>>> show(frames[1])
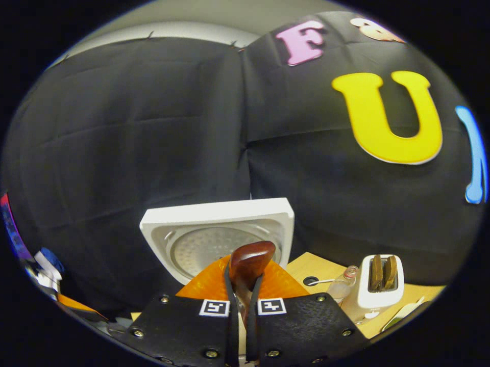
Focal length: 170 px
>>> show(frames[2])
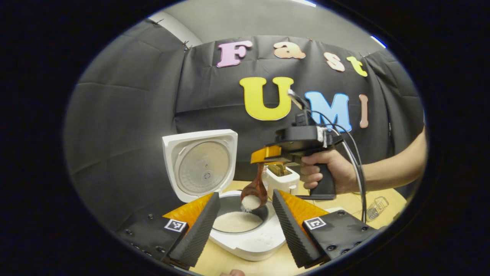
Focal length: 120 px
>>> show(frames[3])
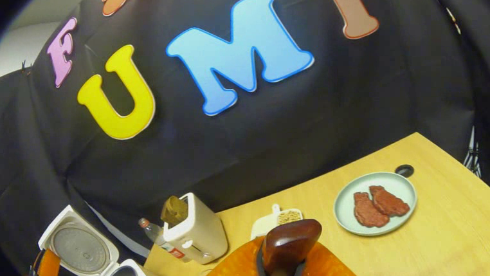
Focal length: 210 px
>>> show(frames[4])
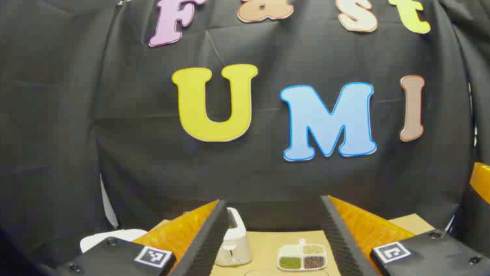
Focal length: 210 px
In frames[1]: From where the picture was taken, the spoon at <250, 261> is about 9.2 cm away.
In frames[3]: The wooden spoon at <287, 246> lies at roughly 8.5 cm from the camera.
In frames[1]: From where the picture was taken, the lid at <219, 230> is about 22.9 cm away.
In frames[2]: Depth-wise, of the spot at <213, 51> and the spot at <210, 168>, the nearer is the spot at <210, 168>.
